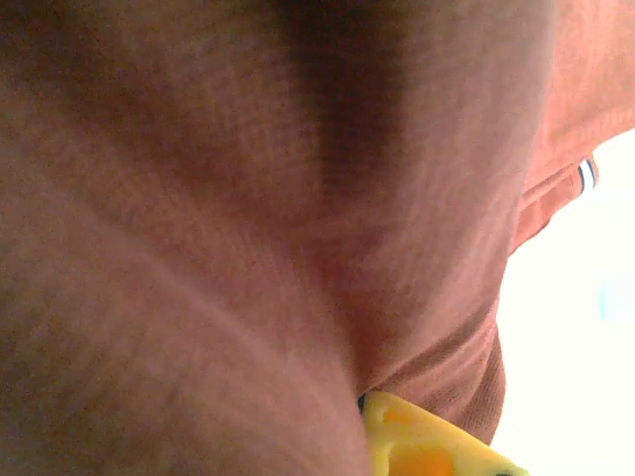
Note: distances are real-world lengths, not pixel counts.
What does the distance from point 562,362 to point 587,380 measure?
1.49 inches

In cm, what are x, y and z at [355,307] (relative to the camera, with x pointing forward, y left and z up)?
(7.6, -0.6, -1.2)

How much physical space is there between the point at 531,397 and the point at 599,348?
11.5cm

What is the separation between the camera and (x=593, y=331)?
0.479 m

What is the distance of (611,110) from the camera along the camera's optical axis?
0.884 feet

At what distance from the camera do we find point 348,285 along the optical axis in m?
0.074

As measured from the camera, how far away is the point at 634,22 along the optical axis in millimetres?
271

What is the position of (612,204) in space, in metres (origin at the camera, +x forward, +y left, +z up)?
(0.458, -0.301, 0.034)

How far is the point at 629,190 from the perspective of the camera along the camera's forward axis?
1.461 feet

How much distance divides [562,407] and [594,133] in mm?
304

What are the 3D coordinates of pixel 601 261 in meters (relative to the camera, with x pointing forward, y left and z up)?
(0.481, -0.306, -0.026)

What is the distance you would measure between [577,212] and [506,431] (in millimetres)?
200

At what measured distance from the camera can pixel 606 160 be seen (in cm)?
43.9

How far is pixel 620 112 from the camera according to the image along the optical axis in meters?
0.276

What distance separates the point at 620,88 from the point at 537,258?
0.441 ft

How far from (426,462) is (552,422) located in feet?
1.476

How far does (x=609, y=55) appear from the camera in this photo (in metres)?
0.257

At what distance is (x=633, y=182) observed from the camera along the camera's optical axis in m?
0.440
